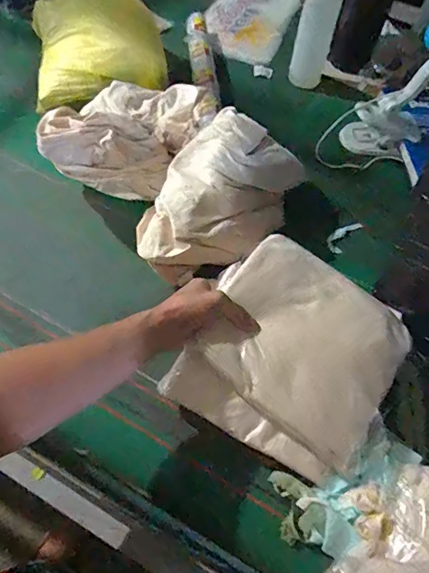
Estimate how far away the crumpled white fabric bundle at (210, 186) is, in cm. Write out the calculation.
Endpoints: (151, 268), (277, 142)
True span ≈ 27.1 cm
Apparent span = √((277 − 151)² + (268 − 142)²) = 178 px
Focal length ≈ 450 px
Depth = focal length × true span / apparent span = 450 × 27.1 / 178 = 68.5 cm
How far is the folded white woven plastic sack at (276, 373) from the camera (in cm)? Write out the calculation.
Endpoints: (217, 278), (394, 378)
True span ≈ 25.4 cm
Apparent span = √((394 − 217)² + (378 − 278)²) = 203 px
Depth = focal length × true span / apparent span = 450 × 25.4 / 203 = 56.3 cm
